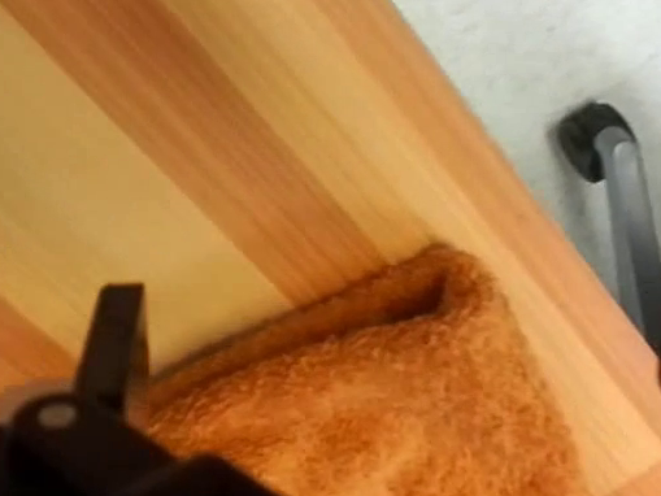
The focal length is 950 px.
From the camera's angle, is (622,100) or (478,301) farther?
(622,100)

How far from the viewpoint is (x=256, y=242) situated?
0.28 m

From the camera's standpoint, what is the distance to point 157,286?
0.909 feet

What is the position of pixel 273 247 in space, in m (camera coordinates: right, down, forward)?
(-0.017, 0.000, 0.281)

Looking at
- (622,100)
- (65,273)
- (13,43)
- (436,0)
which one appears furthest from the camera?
(622,100)

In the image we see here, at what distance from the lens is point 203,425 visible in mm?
272

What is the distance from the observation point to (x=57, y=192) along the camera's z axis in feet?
0.84

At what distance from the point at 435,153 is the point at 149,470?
0.647ft

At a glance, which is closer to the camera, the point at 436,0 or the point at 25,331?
the point at 25,331

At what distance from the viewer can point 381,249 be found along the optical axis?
0.29 m

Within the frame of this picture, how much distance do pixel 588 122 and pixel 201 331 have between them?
745 millimetres

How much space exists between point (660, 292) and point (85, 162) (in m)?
0.81

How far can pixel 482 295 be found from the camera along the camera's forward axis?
280 mm

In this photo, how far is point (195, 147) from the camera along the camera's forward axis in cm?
26.0

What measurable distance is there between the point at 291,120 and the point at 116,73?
0.05 m

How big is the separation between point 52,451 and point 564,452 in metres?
0.24

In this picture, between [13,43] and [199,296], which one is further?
[199,296]

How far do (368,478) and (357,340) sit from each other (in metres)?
0.04

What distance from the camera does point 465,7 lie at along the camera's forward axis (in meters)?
0.89

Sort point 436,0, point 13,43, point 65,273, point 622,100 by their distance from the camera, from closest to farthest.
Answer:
point 13,43, point 65,273, point 436,0, point 622,100

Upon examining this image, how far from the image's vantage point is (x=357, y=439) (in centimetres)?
28.6

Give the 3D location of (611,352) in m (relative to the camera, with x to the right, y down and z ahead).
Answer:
(0.094, 0.035, 0.332)

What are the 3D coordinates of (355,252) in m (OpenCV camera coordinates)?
(0.007, 0.001, 0.289)
